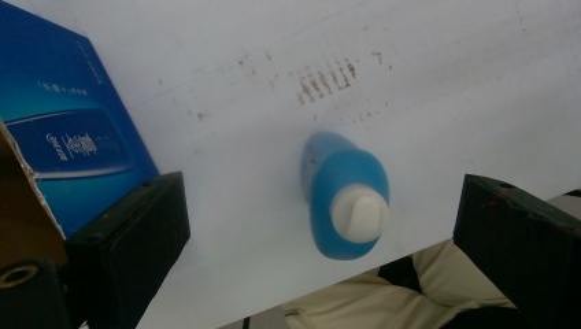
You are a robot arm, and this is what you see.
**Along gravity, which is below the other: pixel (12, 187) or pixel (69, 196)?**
Pixel (12, 187) is lower.

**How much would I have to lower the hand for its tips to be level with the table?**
I'd estimate 239 mm.

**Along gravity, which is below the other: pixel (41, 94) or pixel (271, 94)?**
Pixel (271, 94) is lower.

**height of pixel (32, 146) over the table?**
It's 149 mm up.

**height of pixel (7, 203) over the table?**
Its height is 82 mm.

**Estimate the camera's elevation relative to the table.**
It's 349 mm up.

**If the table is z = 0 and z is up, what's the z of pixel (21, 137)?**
It's 153 mm up.

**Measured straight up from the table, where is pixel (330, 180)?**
Its height is 167 mm.

